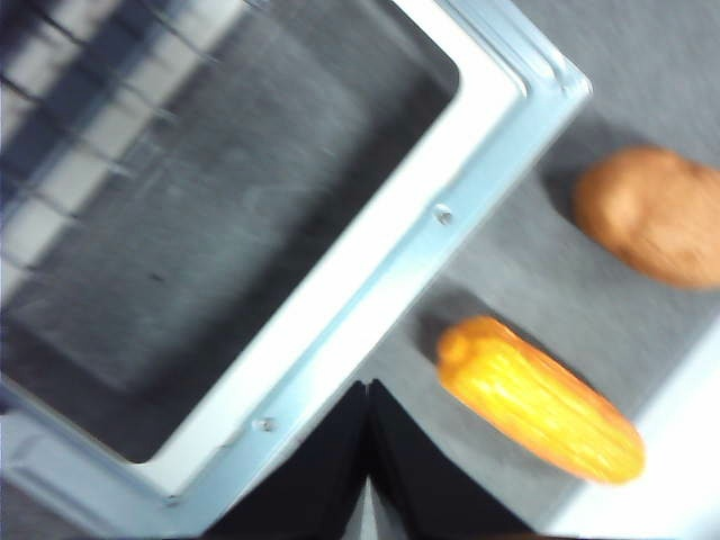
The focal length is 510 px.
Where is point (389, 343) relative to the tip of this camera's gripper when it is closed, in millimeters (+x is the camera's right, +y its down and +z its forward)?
(10, 10, 152)

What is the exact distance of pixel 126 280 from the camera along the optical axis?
25.3cm

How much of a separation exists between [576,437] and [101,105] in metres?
0.274

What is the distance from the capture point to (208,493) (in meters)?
0.228

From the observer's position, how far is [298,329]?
222 mm

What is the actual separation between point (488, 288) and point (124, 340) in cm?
19.0

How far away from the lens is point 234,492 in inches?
8.97

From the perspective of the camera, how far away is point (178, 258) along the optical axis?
0.255 meters

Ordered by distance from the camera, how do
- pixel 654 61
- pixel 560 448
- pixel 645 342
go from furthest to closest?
pixel 645 342, pixel 654 61, pixel 560 448

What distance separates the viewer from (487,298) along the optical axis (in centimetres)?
27.8

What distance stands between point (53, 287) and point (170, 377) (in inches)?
2.78

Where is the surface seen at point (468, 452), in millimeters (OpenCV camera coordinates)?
(56, 103, 289)

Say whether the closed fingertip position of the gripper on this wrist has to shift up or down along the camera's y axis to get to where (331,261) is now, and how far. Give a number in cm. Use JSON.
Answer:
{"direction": "up", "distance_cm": 3.4}

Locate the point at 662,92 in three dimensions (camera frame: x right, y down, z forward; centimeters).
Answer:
(15.7, -9.5, 27.5)

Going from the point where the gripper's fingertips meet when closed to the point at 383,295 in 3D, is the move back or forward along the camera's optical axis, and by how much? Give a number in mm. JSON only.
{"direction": "forward", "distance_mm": 101}

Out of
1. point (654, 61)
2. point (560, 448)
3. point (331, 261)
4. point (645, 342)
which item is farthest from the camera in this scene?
point (645, 342)

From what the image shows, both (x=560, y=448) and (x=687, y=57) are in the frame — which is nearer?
(x=560, y=448)

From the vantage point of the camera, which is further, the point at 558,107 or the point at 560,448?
the point at 560,448

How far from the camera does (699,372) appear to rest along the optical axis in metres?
0.300

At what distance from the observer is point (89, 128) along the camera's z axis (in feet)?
0.792

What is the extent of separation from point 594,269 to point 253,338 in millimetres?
189

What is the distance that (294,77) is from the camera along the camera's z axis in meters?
0.250

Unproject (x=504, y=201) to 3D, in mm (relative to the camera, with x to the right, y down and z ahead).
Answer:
(72, -37, 273)

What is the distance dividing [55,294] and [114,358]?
0.136 feet

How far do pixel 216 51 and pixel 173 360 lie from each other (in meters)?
0.154

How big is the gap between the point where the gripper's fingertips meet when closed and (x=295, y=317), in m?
0.104

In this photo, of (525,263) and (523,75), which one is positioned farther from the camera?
(525,263)
